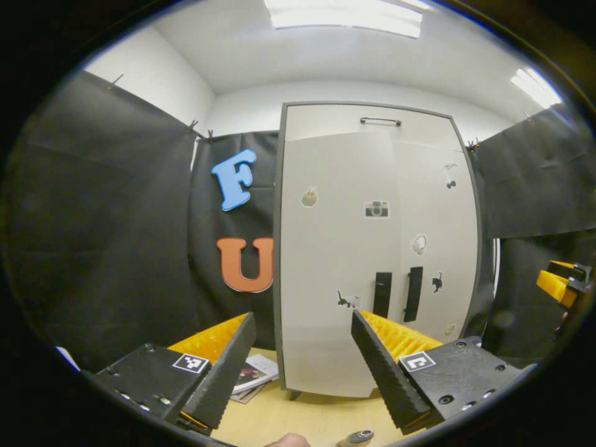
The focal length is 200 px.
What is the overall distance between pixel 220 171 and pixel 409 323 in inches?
44.03

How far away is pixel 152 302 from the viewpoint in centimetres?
63.4

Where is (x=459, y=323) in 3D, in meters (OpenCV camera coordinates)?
(0.420, 0.296, 0.322)

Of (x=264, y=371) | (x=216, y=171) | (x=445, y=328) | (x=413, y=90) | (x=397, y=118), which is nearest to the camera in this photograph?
(x=445, y=328)

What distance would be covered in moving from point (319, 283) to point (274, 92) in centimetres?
182.8

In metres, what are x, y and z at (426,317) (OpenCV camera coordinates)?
(0.296, 0.248, 0.341)

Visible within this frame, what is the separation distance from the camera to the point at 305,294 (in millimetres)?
376

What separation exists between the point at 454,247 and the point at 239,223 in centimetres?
89.1

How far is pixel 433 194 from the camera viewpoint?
376mm

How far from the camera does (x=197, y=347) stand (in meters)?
0.078

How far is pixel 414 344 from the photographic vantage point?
0.246 feet

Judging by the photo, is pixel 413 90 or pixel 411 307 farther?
pixel 413 90

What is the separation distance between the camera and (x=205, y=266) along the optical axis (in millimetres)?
920

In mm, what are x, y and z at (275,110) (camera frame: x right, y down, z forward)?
(-195, -1036, 1362)

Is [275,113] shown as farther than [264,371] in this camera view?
Yes

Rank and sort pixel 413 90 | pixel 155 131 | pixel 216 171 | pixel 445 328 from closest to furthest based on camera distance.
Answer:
pixel 445 328, pixel 155 131, pixel 216 171, pixel 413 90

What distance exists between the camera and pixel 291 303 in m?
0.378

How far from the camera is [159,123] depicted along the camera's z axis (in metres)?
0.696

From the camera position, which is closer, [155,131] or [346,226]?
[346,226]

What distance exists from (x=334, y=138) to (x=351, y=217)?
21.4 cm

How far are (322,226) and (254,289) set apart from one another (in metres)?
0.666

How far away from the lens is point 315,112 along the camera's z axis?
0.464m

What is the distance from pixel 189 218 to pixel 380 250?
0.955 metres
